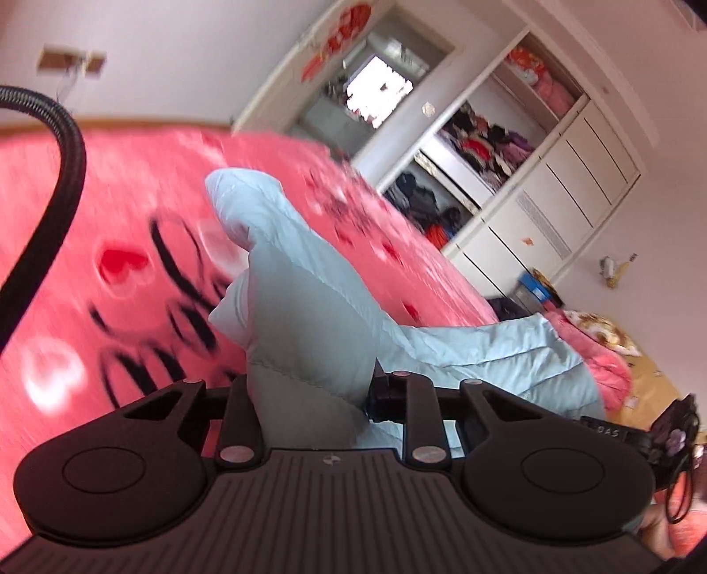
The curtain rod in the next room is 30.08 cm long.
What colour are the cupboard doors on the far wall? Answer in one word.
White
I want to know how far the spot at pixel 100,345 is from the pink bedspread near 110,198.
Best guess: 17cm.
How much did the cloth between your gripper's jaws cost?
I can't tell the cloth's price from a photo.
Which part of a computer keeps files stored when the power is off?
The storage drive, such as an SSD
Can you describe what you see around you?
I'm in a bedroom, seen at a tilt, with a light blue cloth held up over a pink bedspread printed with hearts and black lettering. Behind the bed are built-in cupboards with open shelves full of clothes, next to a doorway. Part of another black device with a cable shows at the right edge.
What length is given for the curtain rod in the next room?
30.08 cm
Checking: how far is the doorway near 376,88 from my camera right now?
Looks like 293cm.
